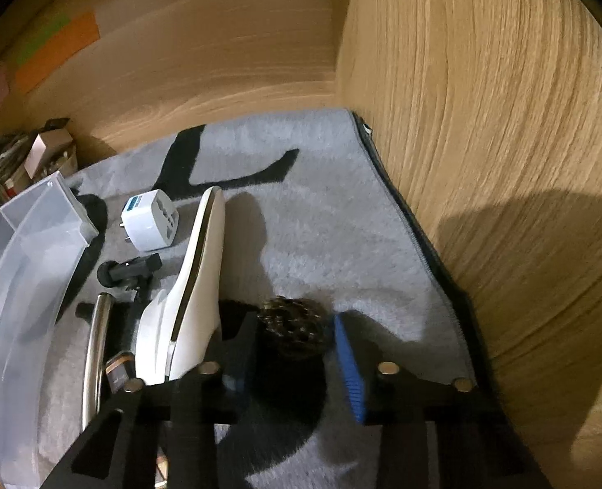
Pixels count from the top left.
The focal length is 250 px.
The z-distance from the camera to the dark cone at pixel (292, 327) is four inches.
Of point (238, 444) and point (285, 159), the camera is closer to point (238, 444).
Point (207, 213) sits six inches from the camera.
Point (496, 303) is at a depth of three inches.
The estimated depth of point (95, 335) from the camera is four inches.
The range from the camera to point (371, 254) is six inches.
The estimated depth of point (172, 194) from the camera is eight inches.
